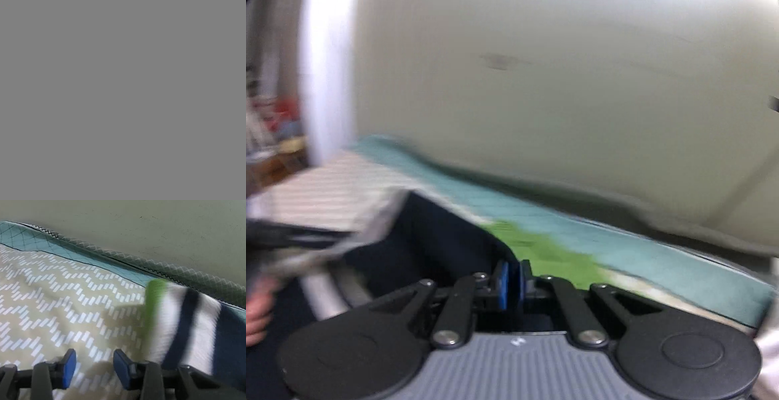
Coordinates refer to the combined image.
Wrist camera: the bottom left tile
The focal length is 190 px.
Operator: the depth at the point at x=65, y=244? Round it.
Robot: 36 centimeters
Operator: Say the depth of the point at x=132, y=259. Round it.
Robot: 36 centimeters
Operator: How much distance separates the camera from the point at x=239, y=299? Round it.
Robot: 36 centimeters
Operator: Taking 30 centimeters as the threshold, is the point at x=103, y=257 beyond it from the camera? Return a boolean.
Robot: True
